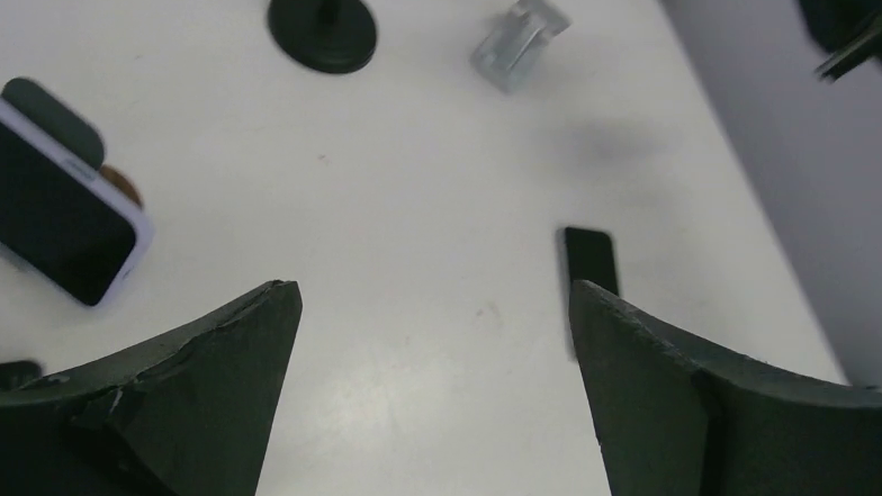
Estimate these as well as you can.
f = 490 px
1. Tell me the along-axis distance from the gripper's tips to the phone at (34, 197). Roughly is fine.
Close to 0.11 m.
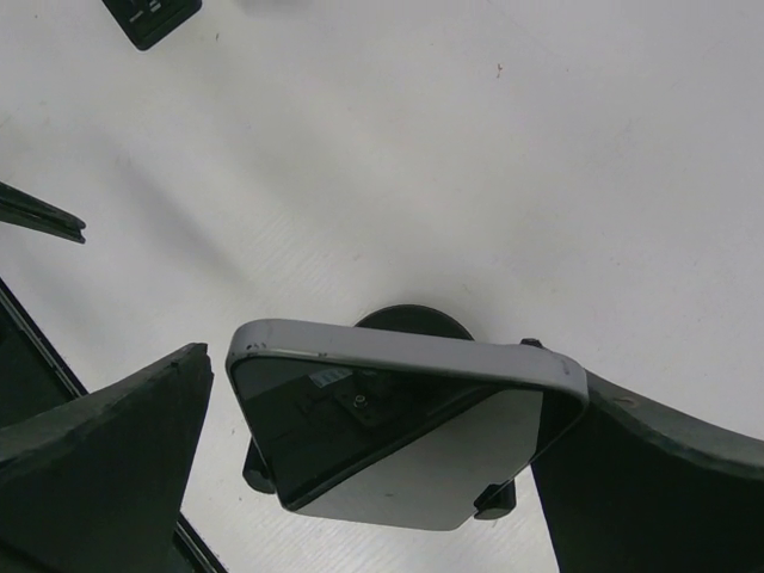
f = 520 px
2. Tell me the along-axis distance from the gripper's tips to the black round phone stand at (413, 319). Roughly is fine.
Close to 0.14 m.
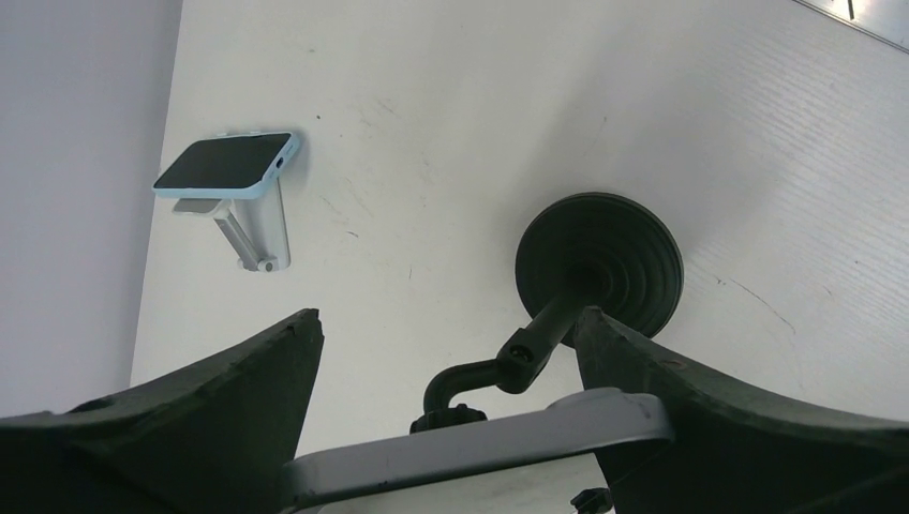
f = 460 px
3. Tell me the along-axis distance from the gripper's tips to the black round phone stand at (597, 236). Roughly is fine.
Close to 0.13 m.
